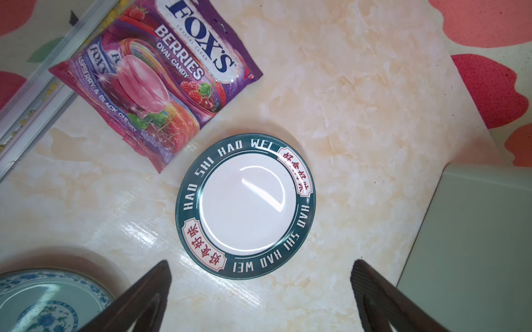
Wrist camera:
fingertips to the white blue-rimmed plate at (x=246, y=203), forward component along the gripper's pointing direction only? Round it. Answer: Roughly 14 centimeters ahead of the tips.
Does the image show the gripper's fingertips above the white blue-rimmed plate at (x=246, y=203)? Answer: No.
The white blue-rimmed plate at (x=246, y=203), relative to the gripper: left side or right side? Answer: Left, judging by the image.
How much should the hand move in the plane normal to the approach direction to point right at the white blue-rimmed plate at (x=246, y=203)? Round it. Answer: Shift 2 centimeters to the left and 7 centimeters down.
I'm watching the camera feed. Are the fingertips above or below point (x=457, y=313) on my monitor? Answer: In the 2D image, the fingertips are above point (x=457, y=313).
